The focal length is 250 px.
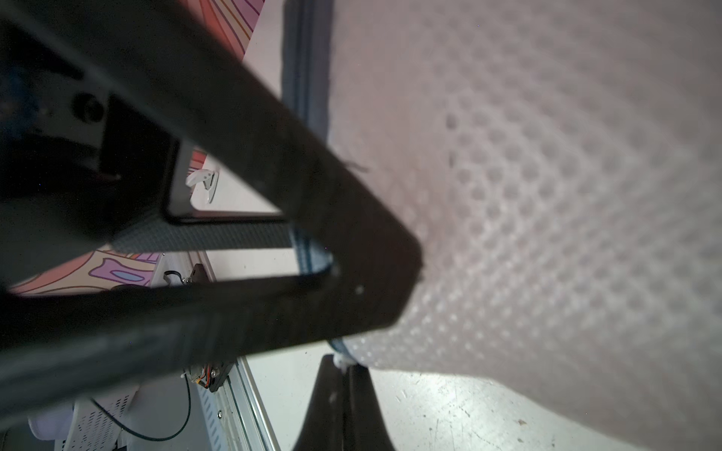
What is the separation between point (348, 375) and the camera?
8.0 cm

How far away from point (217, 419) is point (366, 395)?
0.407 metres

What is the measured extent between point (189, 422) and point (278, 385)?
253 mm

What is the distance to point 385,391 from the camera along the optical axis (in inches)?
8.17

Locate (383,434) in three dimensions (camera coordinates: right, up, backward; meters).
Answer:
(0.008, -0.046, -0.060)

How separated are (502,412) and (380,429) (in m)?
0.145

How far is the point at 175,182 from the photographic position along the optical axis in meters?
0.090

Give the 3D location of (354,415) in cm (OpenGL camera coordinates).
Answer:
(0.2, -4.6, -6.5)

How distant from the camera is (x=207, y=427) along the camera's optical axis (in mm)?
374

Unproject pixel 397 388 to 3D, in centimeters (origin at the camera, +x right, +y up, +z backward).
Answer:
(3.9, -12.2, -20.2)

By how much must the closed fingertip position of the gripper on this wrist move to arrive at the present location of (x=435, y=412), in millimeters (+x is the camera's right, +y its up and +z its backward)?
(62, -75, -86)

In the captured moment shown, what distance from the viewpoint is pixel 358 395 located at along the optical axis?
0.071 metres

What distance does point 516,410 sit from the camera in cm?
15.2

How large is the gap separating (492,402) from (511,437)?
0.018 meters

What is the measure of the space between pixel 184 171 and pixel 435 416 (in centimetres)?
21.0

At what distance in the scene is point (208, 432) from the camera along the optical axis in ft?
1.208

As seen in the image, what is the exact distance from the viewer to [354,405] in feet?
0.224

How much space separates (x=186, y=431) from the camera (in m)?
0.414

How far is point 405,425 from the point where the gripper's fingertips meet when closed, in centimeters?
14.2

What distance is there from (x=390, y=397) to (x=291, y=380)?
0.415 ft
